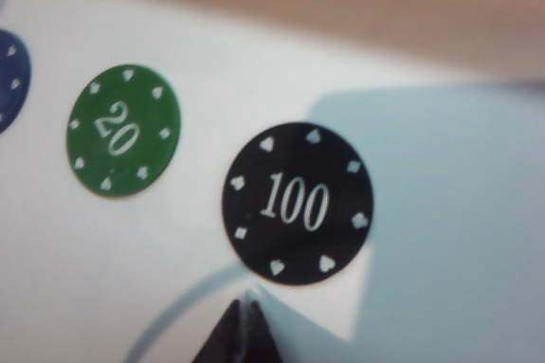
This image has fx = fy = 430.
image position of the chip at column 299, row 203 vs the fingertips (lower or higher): Higher.
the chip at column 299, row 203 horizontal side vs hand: Right.
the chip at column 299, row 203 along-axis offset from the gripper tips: 2 centimetres.
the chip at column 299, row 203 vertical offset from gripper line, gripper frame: 1 centimetre up.
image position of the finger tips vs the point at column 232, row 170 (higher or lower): Lower.
